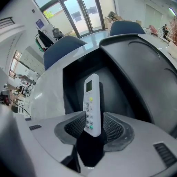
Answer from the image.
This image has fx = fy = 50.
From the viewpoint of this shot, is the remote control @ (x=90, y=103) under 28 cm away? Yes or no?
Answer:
yes
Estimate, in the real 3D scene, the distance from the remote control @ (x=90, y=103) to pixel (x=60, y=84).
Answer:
17.1 cm
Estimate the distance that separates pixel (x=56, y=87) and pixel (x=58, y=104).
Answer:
7.7 cm
